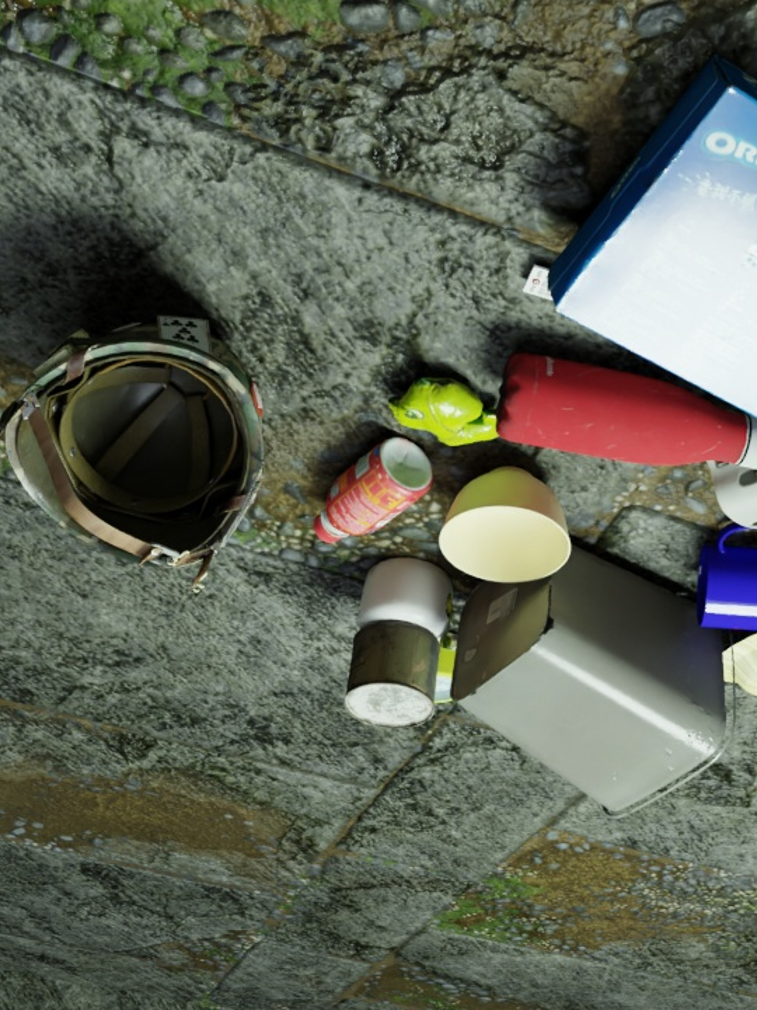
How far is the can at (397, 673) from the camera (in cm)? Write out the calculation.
Opposite edges: (392, 620), (392, 726)
True size ≈ 10.6 cm
Size in pixels = 726 − 620 = 106 px
Focal length ≈ 1290 px
Depth = focal length × true size / size in pixels = 1290 × 10.6 / 106 = 129.0 cm
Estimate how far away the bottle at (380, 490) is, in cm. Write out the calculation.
Opposite edges: (315, 534), (424, 452)
True size ≈ 12.5 cm
Size in pixels = √((424 − 315)² + (534 − 452)²) = 136 px
Depth = focal length × true size / size in pixels = 1290 × 12.5 / 136 = 118.6 cm
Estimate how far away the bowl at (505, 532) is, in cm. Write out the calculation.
Opposite edges: (438, 536), (569, 536)
True size ≈ 12.0 cm
Size in pixels = 569 − 438 = 131 px
Depth = focal length × true size / size in pixels = 1290 × 12.0 / 131 = 118.2 cm
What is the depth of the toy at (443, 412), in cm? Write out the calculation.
Opposite edges: (404, 393), (498, 435)
True size ≈ 8.9 cm
Size in pixels = √((498 − 404)² + (435 − 393)²) = 103 px
Depth = focal length × true size / size in pixels = 1290 × 8.9 / 103 = 111.5 cm
